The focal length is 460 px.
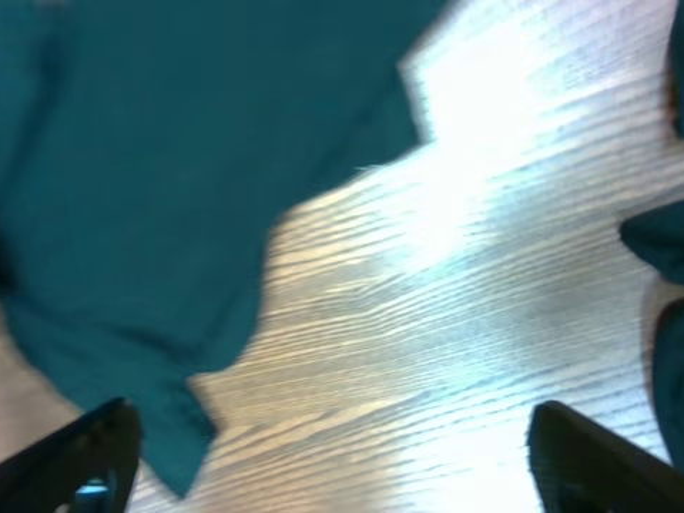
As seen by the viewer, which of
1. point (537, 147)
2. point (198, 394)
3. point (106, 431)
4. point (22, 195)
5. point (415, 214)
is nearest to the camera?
point (106, 431)

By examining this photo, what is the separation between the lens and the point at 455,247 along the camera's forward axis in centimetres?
32.1

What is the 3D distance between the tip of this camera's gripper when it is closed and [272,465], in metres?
0.358

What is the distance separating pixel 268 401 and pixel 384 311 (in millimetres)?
138

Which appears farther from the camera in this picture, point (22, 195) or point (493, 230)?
point (22, 195)

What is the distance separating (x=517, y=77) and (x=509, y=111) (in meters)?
0.021

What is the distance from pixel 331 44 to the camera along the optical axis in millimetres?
324

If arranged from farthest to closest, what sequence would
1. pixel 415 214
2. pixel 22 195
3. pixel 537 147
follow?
pixel 22 195 → pixel 415 214 → pixel 537 147

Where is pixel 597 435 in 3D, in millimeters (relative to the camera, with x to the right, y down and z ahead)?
(41, 29, 75)

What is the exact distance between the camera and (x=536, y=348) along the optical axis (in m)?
0.314

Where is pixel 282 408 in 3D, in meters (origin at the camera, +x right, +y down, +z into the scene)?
(-0.051, 0.131, 0.398)

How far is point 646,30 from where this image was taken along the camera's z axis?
26.1cm

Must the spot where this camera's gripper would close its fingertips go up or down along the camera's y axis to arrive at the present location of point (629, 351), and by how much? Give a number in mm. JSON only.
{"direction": "down", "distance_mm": 26}

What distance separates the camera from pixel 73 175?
1.422 feet

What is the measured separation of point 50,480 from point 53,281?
47.8 cm

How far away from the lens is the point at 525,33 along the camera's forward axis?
282 mm

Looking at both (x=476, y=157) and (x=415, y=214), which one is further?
(x=415, y=214)

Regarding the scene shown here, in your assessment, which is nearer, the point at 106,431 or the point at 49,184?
the point at 106,431

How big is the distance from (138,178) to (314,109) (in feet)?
0.586

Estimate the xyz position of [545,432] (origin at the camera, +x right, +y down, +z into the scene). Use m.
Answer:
(0.039, 0.034, 0.089)

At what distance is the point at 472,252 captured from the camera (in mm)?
318

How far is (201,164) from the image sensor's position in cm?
38.0

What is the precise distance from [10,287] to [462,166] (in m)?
0.488

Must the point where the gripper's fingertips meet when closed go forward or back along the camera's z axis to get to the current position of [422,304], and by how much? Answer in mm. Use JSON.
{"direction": "forward", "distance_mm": 242}

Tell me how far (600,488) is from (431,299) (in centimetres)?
26.4

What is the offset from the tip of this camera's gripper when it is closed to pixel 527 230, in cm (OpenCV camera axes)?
(12.3, -5.2, 20.7)

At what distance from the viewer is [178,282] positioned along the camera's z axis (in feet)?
1.349
